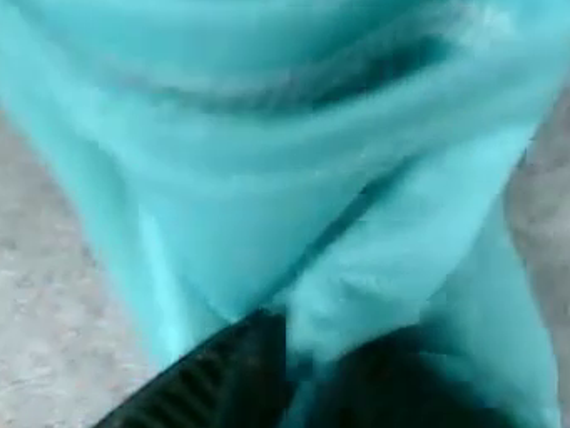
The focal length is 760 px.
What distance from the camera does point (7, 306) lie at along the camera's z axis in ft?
0.623

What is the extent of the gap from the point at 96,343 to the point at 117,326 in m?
0.010

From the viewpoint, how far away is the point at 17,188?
16.3cm

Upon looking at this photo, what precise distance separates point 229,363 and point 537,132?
6.1cm

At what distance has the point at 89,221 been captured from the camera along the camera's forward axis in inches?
6.09

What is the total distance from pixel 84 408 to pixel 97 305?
45mm

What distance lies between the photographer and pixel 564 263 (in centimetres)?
13.6

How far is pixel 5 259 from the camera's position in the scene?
0.586 ft

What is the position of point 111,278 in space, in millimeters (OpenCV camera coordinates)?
(-38, 14, 171)

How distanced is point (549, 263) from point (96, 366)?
117 millimetres

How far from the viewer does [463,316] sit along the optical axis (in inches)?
4.98

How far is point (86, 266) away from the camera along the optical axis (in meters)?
0.173

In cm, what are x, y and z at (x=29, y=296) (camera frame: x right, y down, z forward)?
(-6.1, 2.0, 18.5)

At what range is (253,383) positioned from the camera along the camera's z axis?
0.380 feet

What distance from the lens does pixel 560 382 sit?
0.508 feet

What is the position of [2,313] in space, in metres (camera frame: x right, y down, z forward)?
(-0.070, 0.025, 0.192)

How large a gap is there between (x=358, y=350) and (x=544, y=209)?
41mm

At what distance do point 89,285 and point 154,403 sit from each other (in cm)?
7.6
